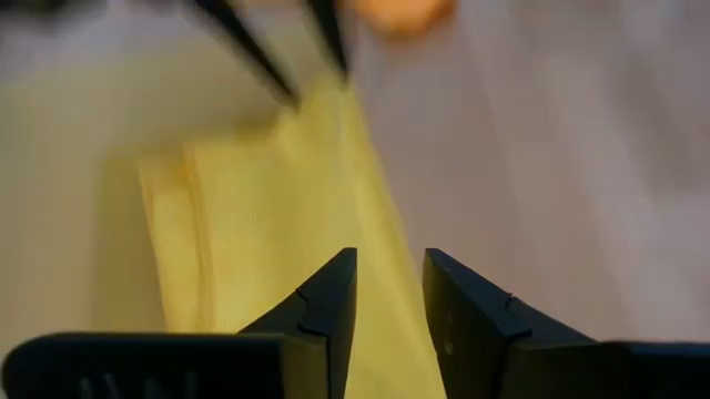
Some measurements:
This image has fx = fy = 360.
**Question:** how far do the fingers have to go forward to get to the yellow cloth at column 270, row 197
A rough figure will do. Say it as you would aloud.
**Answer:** One hundred twenty-nine millimetres

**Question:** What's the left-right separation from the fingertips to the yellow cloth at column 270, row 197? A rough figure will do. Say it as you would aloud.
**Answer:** Left by sixty-nine millimetres

